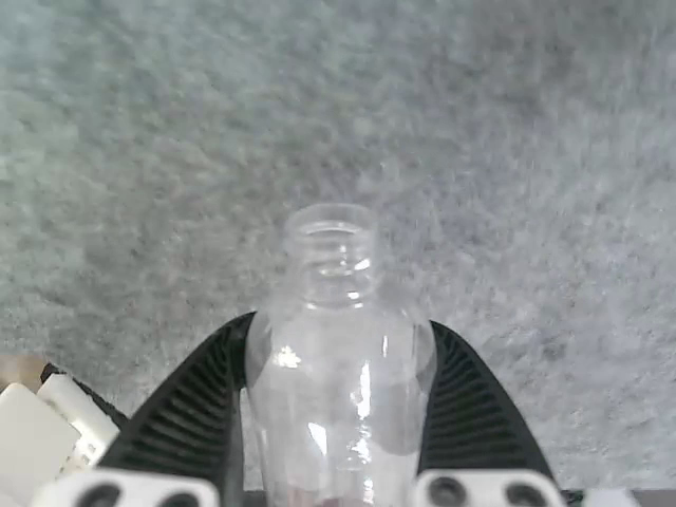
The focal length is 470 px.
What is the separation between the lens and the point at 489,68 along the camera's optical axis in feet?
0.664

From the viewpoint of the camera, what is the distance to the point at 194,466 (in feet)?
0.272

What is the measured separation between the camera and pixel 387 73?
0.201m

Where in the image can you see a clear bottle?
(335, 259)

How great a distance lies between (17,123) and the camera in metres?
0.197

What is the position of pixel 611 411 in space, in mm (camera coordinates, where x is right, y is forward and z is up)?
(148, 270, -89)

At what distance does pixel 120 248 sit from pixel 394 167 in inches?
5.13

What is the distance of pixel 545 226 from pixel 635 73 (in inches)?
2.95

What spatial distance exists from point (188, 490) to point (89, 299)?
18.3cm

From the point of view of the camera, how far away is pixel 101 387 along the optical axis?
243mm

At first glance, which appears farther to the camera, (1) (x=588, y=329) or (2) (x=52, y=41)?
(1) (x=588, y=329)

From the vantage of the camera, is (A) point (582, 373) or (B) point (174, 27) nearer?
(B) point (174, 27)

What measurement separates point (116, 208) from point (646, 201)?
24.5cm

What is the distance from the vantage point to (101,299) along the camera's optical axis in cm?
22.7

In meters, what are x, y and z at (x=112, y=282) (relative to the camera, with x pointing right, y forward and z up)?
(-0.111, 0.224, -0.013)

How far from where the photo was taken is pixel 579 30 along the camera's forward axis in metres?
0.199

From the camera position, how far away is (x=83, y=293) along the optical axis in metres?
0.225
